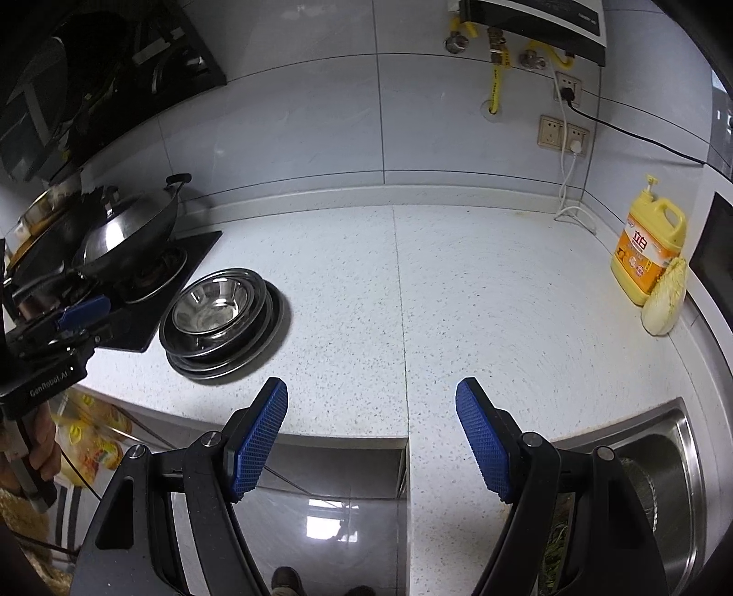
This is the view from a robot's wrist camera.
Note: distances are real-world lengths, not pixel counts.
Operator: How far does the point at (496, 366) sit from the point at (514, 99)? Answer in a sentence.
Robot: As the crow flies, the point at (514, 99) to the point at (496, 366) is 60.1 cm.
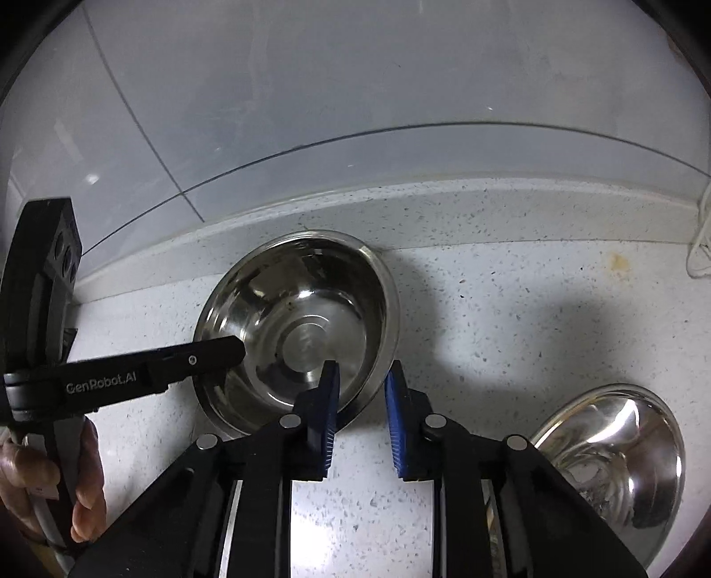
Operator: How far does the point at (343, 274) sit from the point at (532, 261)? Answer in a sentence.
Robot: As the crow flies, the point at (532, 261) to the point at (343, 274) is 13.3 cm.
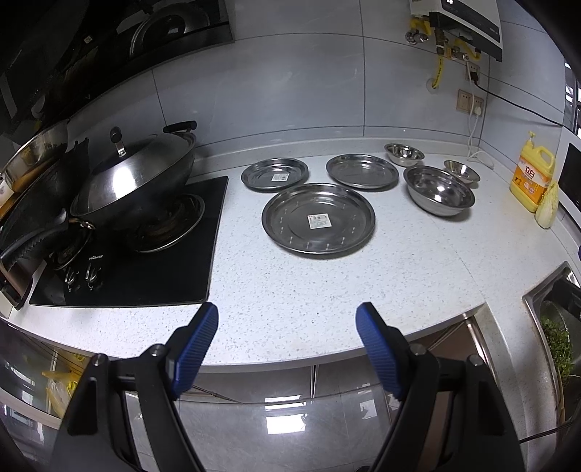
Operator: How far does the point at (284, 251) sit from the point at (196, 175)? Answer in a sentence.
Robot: As the crow flies, the point at (196, 175) to the point at (284, 251) is 44.4 cm.
